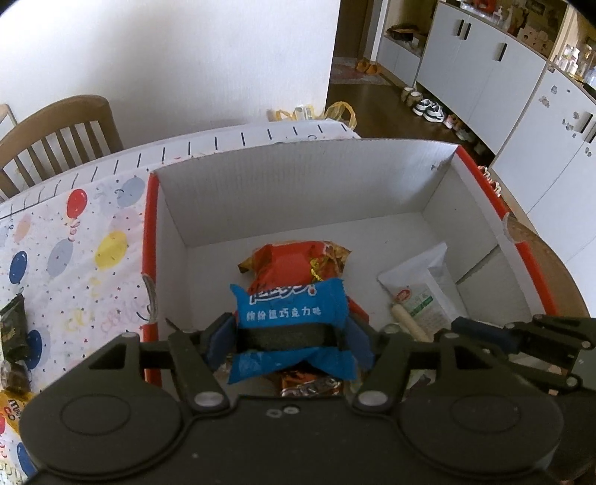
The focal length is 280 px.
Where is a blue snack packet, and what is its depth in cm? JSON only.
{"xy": [291, 317], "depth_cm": 15.5}
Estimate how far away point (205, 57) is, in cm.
74.4
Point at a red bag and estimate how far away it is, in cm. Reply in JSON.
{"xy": [291, 265], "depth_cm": 19.5}
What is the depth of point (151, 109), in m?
0.840
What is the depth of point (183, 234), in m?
0.246
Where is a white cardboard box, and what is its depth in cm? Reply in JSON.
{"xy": [298, 194], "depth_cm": 24.2}
